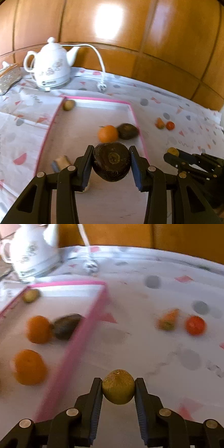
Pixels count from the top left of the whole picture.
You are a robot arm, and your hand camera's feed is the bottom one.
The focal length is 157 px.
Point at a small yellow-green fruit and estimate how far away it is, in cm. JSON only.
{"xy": [118, 386], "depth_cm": 10.8}
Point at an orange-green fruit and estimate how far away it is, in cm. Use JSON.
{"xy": [168, 319], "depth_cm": 20.5}
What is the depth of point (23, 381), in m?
0.145
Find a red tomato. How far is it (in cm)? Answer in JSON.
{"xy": [195, 325], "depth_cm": 19.4}
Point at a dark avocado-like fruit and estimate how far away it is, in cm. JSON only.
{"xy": [67, 325], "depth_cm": 18.5}
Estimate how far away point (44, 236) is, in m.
0.330
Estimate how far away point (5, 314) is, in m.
0.243
